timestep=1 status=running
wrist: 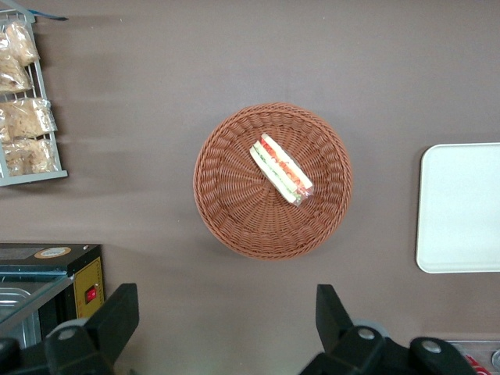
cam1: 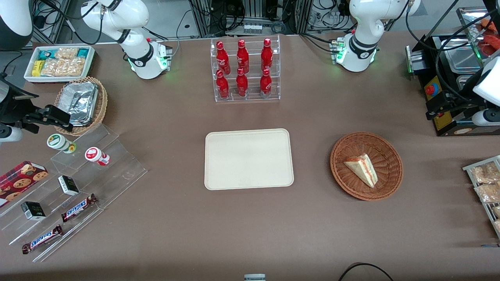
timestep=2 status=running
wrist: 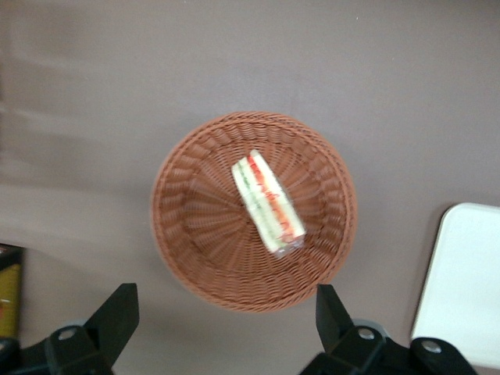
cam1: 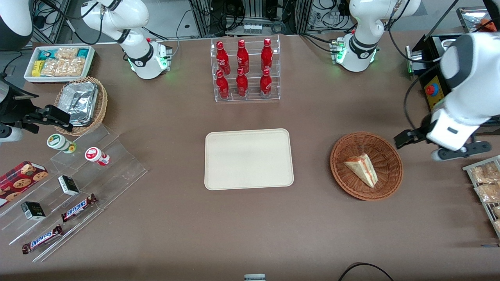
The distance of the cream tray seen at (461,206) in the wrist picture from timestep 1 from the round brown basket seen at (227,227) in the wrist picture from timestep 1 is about 47.3 cm.
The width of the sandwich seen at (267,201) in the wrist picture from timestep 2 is 5.2 cm.
